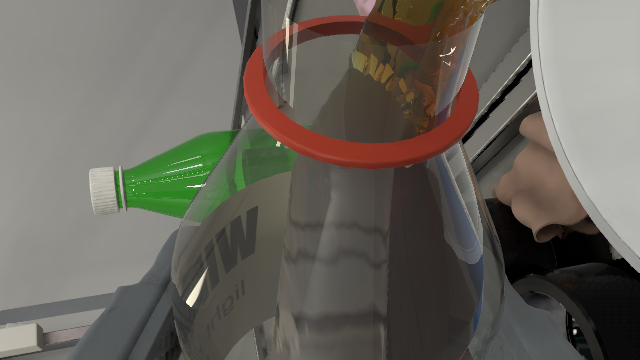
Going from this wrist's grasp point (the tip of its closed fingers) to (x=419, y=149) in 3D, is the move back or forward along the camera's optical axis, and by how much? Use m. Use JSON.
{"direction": "back", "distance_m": 0.092}

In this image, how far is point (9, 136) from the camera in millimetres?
2068

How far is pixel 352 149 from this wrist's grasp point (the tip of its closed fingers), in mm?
96

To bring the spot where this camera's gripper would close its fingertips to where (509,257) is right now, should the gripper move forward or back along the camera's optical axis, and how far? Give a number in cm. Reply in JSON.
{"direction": "forward", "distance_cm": 9.5}

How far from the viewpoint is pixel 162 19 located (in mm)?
2448

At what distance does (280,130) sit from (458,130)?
2.5 centimetres

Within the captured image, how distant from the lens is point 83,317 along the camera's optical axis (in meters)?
1.850

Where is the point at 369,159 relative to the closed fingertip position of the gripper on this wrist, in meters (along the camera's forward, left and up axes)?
(-0.093, -0.004, 0.027)

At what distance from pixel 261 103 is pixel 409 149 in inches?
0.87

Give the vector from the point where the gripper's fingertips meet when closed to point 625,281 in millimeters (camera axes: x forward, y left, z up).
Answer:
(55, -118, -16)

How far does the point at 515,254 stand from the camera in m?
0.263

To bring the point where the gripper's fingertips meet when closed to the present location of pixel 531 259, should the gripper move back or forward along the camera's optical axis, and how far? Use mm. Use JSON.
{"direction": "forward", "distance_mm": 98}

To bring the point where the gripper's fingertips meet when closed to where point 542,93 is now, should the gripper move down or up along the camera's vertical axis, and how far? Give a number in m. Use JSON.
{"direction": "up", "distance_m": 0.048}

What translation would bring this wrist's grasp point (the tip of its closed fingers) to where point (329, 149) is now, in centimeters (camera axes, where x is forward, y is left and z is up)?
(-9.2, 0.2, 2.8)

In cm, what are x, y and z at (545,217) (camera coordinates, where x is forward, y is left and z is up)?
(25.3, -10.2, -1.7)

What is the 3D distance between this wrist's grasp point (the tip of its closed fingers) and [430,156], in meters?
0.096

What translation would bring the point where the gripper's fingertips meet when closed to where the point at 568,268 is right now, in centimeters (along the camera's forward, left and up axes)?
(7.1, -10.2, -1.4)

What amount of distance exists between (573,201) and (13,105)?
2.287 metres

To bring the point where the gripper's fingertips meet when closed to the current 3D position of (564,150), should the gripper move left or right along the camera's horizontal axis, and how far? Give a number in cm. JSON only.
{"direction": "right", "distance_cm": 6.4}

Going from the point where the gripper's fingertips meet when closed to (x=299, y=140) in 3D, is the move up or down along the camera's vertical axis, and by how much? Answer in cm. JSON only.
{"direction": "up", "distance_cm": 2.9}
